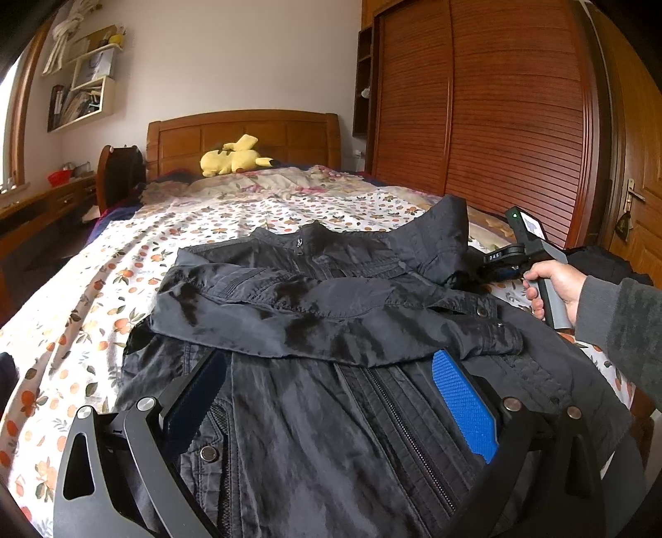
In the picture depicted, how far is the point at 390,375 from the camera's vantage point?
0.226m

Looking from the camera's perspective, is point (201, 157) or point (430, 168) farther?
point (201, 157)

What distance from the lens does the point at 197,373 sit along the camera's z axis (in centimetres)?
8.6

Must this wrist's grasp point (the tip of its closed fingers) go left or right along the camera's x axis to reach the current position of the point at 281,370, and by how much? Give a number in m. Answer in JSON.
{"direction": "left", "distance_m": 0.046}

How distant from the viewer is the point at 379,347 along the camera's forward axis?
0.250 metres

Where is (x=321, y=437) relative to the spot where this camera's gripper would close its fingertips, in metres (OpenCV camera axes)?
(-0.006, 0.088, 0.039)

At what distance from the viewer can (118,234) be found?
25.93 inches

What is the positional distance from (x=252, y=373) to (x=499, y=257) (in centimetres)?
39.6

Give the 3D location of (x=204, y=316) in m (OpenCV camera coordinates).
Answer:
(-0.158, 0.049, 0.293)

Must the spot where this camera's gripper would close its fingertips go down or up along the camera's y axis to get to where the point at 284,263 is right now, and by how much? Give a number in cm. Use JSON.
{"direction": "up", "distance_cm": 6.1}

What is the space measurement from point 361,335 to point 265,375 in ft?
0.366

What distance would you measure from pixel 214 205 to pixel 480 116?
1173 millimetres

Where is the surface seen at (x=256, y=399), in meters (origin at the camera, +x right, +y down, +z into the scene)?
(-0.065, 0.108, 0.201)

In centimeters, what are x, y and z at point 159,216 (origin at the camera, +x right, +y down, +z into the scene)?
(-63.7, -23.2, 77.9)

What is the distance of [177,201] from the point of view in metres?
1.033

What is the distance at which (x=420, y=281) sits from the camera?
0.405 meters

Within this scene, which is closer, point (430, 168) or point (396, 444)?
point (396, 444)

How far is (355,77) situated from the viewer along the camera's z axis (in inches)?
66.38

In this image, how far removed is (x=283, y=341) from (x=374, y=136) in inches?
67.50

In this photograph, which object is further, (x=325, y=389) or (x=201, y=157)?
(x=201, y=157)

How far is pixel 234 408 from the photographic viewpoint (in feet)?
0.619

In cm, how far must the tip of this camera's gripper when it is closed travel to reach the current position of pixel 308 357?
12.0

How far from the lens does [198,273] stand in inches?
14.50

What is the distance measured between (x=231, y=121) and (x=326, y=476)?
1975 millimetres

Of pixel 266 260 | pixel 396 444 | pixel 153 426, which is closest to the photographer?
pixel 153 426

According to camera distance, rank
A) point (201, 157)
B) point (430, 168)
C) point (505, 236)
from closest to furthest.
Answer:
point (505, 236), point (430, 168), point (201, 157)

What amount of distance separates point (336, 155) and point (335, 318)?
1.859 meters
